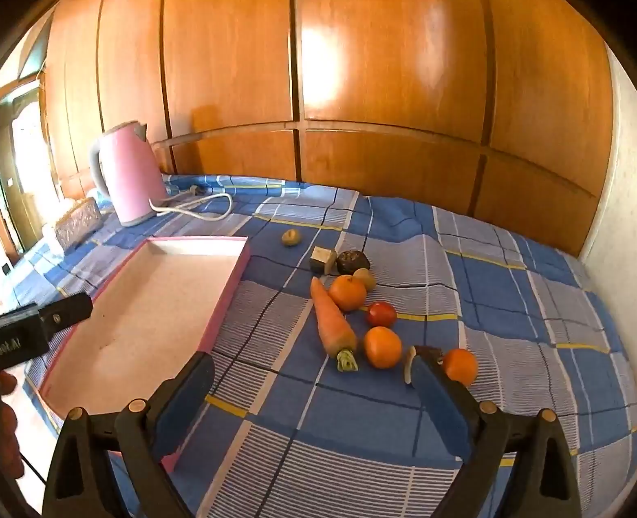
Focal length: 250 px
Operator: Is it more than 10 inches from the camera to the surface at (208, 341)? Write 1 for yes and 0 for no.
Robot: 0
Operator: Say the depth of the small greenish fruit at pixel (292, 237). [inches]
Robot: 13.8 inches.
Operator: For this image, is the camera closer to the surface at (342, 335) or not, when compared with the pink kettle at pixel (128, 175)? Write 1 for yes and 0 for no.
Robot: 1
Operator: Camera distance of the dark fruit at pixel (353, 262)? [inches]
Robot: 12.0 inches.
